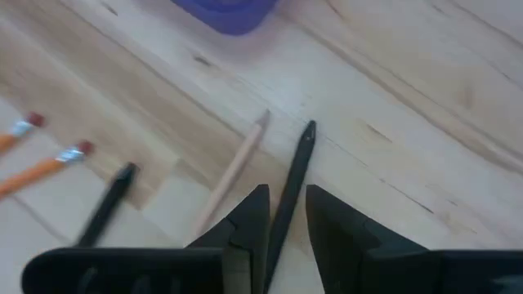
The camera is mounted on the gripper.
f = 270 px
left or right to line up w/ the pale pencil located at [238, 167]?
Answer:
left
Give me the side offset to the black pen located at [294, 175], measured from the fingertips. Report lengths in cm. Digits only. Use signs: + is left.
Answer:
-1.0
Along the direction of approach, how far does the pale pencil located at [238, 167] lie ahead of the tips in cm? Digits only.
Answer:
5.9
